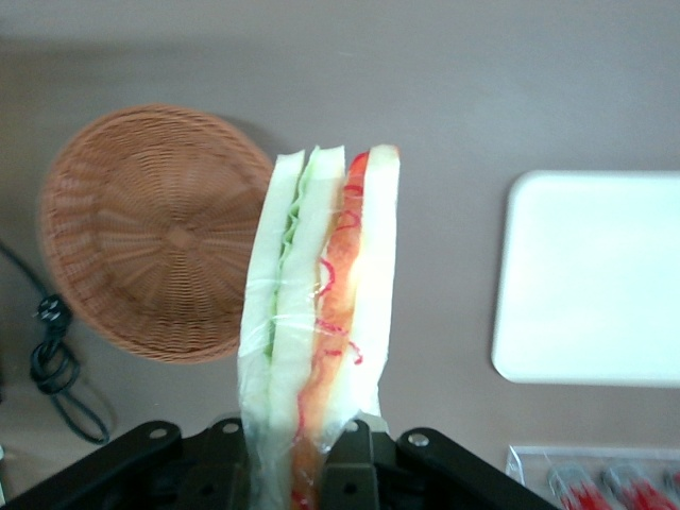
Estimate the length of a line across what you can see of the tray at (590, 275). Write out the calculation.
Physical size: about 27.5 cm
Opposite edges: (585, 384), (588, 172)
Apparent size = sqrt((588 - 585)^2 + (384 - 172)^2) = 212 px
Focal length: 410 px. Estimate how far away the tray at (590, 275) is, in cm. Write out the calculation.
Distance from the camera = focal length * physical size / apparent size = 410 * 27.5 / 212 = 53.2 cm
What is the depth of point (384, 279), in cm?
12.9
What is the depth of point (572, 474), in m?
0.564
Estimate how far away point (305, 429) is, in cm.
10.6
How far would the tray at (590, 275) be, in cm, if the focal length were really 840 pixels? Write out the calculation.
Distance from the camera = focal length * physical size / apparent size = 840 * 27.5 / 212 = 109.0 cm
